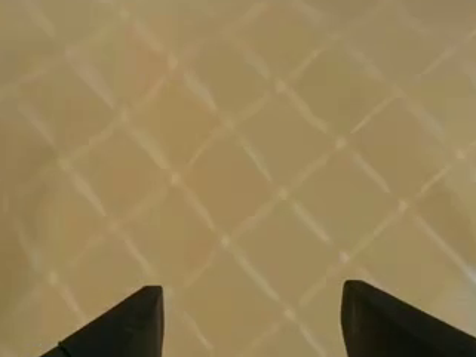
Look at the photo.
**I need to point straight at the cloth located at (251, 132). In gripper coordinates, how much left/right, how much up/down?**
0.6 cm right; 2.4 cm up.

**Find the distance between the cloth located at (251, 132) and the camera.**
Roughly 19.8 cm.

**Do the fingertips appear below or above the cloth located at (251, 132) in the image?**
Below.

